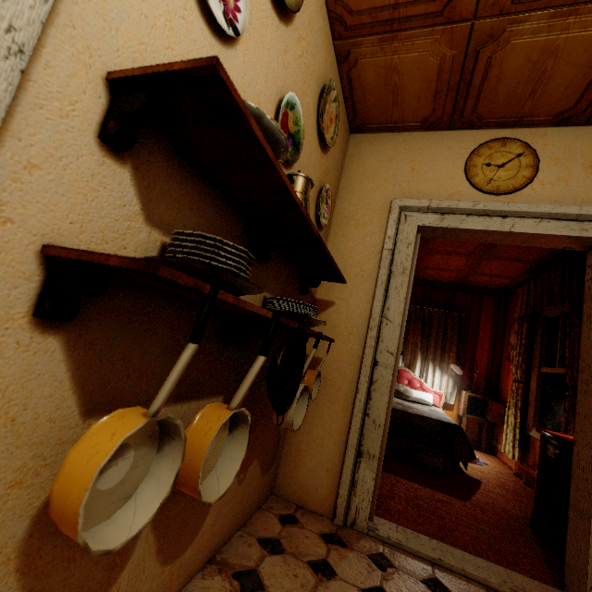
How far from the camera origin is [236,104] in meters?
0.62

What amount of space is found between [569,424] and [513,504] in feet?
3.18

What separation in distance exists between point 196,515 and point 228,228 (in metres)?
1.19

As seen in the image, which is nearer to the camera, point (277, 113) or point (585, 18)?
point (277, 113)

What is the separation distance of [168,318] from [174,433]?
35cm

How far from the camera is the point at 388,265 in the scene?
85.4 inches

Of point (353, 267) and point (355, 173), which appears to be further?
point (355, 173)

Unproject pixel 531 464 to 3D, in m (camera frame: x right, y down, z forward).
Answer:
(2.95, 2.12, 3.71)

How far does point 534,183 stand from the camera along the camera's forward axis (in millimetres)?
2025

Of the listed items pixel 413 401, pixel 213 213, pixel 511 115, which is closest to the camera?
pixel 213 213

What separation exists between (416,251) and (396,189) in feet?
1.69

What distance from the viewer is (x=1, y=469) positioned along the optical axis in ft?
1.86

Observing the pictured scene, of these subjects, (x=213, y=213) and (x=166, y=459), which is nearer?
(x=166, y=459)

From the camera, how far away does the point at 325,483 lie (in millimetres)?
2021

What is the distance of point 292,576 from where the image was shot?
1407 millimetres

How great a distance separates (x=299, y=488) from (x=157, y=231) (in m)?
2.01

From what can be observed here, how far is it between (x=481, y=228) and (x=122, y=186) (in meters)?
2.19

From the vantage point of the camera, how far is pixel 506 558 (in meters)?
1.97

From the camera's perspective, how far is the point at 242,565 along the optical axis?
141cm

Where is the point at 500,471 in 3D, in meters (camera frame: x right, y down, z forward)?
(2.80, 2.40, 4.05)

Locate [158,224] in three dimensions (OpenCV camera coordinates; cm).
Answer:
(-38, -20, 82)

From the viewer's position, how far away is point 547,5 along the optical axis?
144cm

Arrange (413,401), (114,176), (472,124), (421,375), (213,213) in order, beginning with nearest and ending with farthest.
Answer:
(114,176), (213,213), (472,124), (413,401), (421,375)
